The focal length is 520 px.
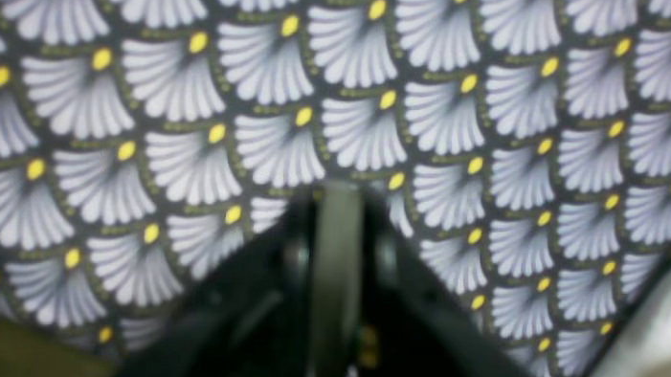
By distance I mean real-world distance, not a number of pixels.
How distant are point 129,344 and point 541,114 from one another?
164 millimetres

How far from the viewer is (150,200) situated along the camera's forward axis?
0.550ft

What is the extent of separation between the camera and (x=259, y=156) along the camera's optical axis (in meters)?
0.17

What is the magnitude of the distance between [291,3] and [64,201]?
0.09 meters

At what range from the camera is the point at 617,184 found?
197mm

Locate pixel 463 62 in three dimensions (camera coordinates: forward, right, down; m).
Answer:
(0.177, 0.042, -0.041)

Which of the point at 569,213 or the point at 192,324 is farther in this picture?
the point at 569,213

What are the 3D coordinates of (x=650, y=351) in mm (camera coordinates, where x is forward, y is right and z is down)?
(207, 128, 66)

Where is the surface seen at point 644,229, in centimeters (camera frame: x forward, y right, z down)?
(20.4, 12.0, 1.6)

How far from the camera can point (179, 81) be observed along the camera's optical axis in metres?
0.16

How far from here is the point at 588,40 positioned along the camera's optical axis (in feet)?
0.60

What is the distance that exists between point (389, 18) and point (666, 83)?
0.343ft

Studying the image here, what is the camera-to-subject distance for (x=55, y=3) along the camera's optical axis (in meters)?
0.15

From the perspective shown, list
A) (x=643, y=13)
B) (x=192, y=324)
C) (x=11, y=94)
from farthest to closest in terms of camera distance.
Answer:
(x=643, y=13) → (x=11, y=94) → (x=192, y=324)

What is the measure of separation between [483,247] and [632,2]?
95 mm

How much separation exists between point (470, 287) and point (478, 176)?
4.2 centimetres

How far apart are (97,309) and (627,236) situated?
0.20 meters

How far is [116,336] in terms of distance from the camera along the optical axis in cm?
17.4

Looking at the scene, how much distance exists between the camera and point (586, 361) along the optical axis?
8.35 inches

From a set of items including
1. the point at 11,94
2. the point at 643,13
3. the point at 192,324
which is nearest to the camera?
the point at 192,324

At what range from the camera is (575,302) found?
0.675 ft

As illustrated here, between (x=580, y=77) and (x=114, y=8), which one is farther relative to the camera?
(x=580, y=77)

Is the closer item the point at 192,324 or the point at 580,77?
the point at 192,324
